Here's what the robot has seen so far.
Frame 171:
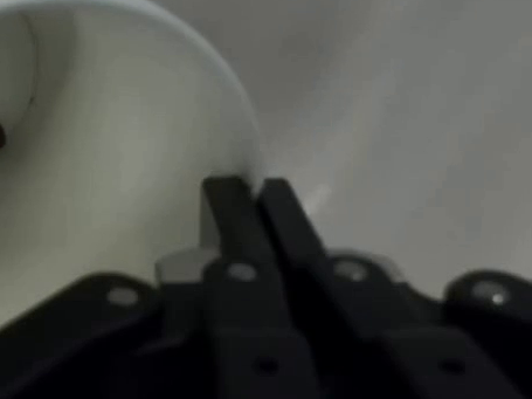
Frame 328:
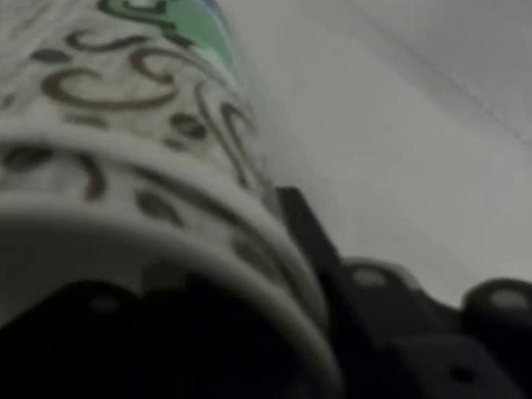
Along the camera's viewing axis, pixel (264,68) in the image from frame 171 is 31.3 cm out.
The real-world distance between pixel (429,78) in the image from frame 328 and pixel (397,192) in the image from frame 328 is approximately 4.1 cm.
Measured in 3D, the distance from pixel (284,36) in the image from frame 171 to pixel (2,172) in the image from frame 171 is 11.6 cm.
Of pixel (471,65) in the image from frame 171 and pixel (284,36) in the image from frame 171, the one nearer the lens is pixel (284,36) in the image from frame 171.
